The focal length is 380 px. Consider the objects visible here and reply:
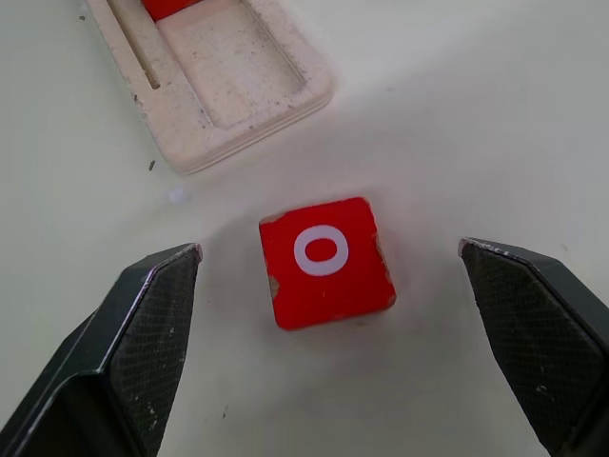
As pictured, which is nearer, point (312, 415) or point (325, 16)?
point (312, 415)

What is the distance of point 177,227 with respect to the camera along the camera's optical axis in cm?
11.2

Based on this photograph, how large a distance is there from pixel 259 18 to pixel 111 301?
0.356ft

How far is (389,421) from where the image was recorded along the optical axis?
86 mm

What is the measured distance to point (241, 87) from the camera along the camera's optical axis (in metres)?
0.124

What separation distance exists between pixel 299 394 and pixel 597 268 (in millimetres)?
82

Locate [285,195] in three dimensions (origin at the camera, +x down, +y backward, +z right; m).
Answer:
(-0.010, -0.111, -0.004)

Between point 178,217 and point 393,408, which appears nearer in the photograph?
point 393,408

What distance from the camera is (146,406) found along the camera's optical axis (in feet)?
0.215

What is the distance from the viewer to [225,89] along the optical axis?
0.123m

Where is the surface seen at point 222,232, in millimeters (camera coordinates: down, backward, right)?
(1, -109, -22)

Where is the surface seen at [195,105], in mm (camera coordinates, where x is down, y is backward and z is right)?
(-39, -120, -33)

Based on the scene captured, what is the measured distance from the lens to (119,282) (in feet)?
0.234

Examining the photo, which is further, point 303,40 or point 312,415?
point 303,40

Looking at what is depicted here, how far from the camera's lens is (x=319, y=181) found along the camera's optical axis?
11.1 centimetres

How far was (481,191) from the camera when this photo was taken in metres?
0.105

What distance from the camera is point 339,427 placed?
88 millimetres

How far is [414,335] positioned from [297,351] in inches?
1.16

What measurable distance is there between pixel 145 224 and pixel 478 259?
0.305ft

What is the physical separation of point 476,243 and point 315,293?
4.2 centimetres

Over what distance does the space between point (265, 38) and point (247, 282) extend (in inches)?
3.33
